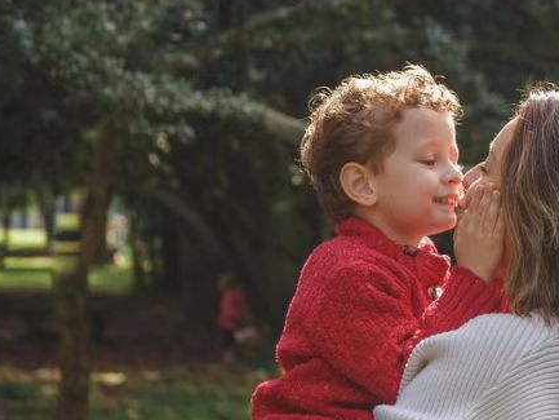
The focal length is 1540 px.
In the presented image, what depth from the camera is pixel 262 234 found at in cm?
2170

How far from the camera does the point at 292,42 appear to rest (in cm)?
1021

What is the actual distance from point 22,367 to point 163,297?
13.7 meters

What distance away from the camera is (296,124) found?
9213mm

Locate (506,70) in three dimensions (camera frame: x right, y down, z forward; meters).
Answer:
(1.63, -1.00, 10.99)

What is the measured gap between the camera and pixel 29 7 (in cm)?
811

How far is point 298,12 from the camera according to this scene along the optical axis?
1013cm

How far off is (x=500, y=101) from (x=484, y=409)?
692 cm

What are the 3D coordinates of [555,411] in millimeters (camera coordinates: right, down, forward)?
(515, 376, 2858)

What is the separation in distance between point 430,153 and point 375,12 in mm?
6865

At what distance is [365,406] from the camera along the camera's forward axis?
10.7ft

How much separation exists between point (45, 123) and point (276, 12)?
1672 mm

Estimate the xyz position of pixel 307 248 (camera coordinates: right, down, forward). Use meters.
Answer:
(0.40, 0.54, 21.55)

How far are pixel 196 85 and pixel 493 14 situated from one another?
231 cm

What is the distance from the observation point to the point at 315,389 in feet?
10.7

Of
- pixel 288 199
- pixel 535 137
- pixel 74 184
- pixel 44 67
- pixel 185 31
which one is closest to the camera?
pixel 535 137

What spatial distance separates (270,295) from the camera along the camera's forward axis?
21.9 meters

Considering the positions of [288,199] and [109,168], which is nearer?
[109,168]

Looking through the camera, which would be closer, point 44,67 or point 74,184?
point 44,67

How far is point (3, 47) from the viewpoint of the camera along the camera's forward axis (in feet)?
25.8

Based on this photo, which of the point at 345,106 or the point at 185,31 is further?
the point at 185,31

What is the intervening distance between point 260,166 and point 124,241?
103 ft

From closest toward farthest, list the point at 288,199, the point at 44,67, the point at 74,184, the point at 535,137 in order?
the point at 535,137
the point at 44,67
the point at 74,184
the point at 288,199
